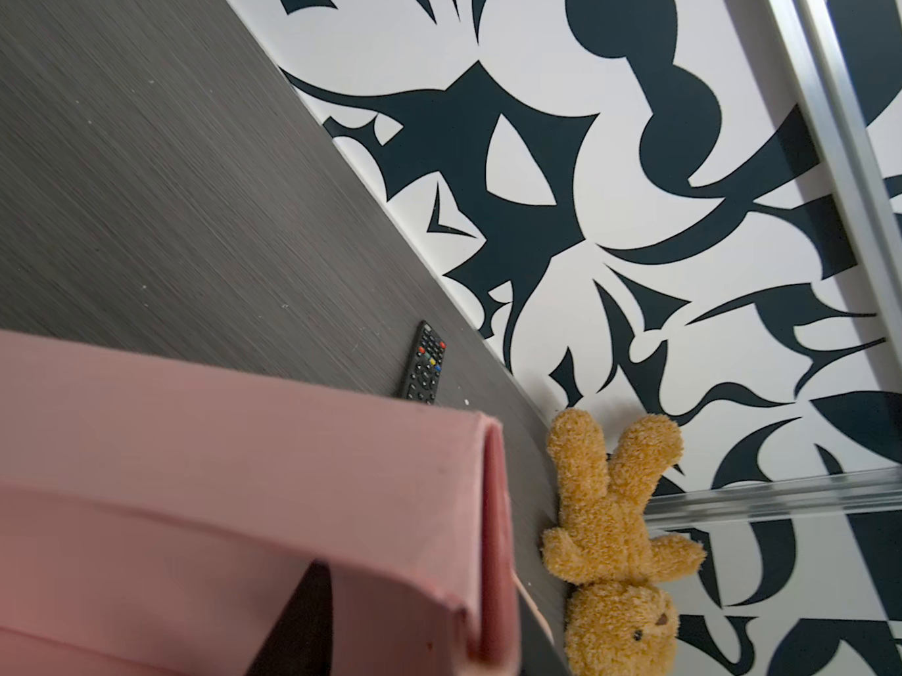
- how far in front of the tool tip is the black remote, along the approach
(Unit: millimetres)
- Approx. 339 mm.
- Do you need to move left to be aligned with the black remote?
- no
